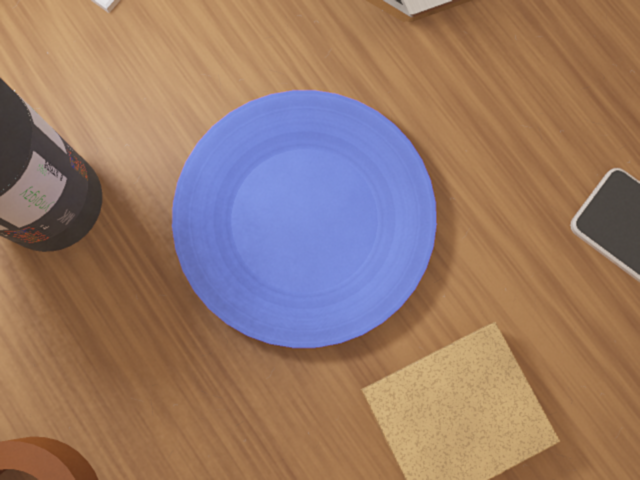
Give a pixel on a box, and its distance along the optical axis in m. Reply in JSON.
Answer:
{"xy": [460, 411], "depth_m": 0.552}

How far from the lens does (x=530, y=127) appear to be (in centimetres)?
62.7

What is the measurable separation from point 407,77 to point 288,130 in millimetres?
115

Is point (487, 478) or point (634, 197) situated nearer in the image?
point (487, 478)

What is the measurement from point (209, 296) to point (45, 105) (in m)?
0.224

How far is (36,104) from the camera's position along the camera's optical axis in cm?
62.9

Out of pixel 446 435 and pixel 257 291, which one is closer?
pixel 446 435

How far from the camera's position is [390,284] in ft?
1.918

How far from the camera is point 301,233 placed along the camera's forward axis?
1.982ft

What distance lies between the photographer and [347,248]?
602mm

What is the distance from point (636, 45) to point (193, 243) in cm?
41.9

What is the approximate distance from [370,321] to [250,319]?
3.70 inches

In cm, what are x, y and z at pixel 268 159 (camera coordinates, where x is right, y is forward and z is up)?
(-4.3, 61.6, 6.7)

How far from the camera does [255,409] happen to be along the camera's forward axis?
0.580m

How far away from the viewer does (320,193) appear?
0.611m

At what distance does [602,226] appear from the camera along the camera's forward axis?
60.2 cm

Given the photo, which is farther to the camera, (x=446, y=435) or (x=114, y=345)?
(x=114, y=345)

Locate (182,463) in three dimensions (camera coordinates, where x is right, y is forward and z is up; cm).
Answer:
(-10.7, 57.2, -17.4)
